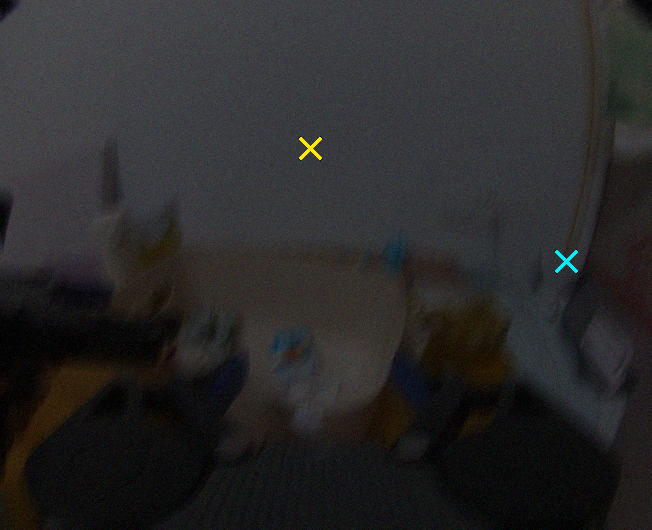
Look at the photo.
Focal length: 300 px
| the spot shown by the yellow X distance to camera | 0.567 meters. |
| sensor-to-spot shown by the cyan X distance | 0.608 meters. |
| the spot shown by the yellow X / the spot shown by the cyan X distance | 0.698 meters. |
